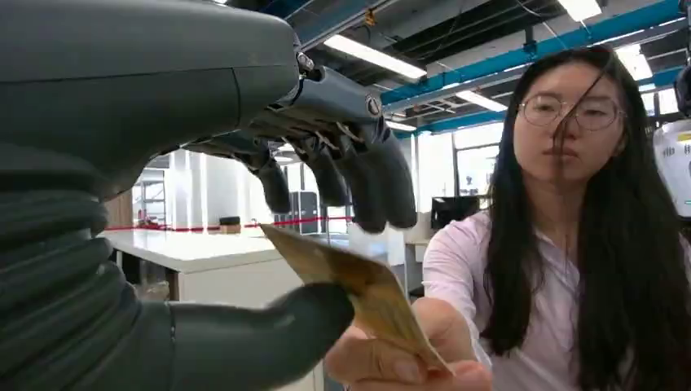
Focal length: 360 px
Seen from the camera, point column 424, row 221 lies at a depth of 281.4cm.
